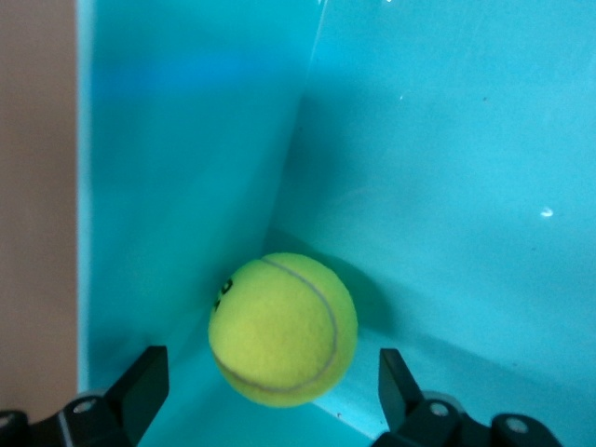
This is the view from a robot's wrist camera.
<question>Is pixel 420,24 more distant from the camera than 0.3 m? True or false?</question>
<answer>False</answer>
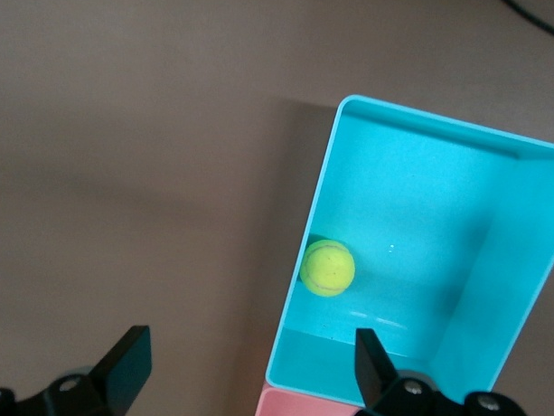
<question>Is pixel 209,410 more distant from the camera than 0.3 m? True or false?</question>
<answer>True</answer>
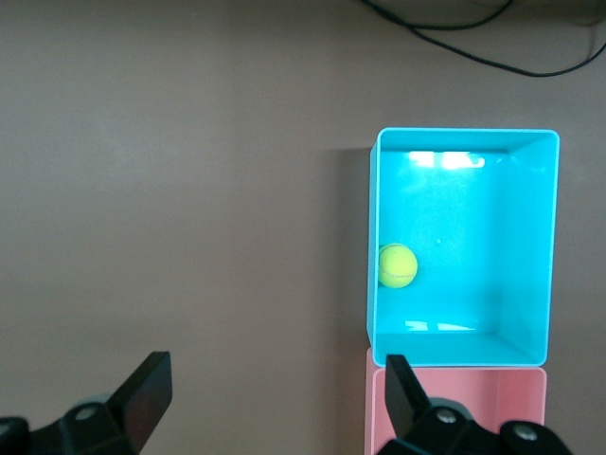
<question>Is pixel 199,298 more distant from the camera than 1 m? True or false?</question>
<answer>False</answer>
